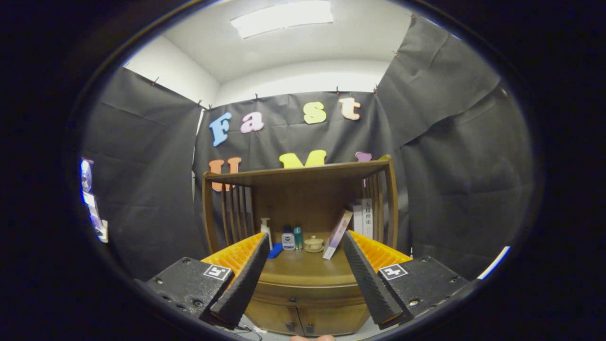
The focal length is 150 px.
Operator: What's the depth of the spot at (x=268, y=224) in this frame?
Robot: It's about 653 mm away.
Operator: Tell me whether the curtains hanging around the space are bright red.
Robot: No, the curtains are black.
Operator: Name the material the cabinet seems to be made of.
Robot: Brown wood
Operator: Camera-to-spot at (x=287, y=240) range?
Robot: The camera is 640 mm from the spot at (x=287, y=240).
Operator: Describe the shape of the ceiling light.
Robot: The ceiling light is a long rectangle.
Operator: What's the as-the-crow-flies distance from the spot at (x=227, y=71) to the spot at (x=287, y=240)?
Robot: I get 2976 mm.
Operator: Which is the more faraway one, the spot at (x=249, y=170) or the little lidded pot at (x=314, y=245)?
Robot: That's the spot at (x=249, y=170).
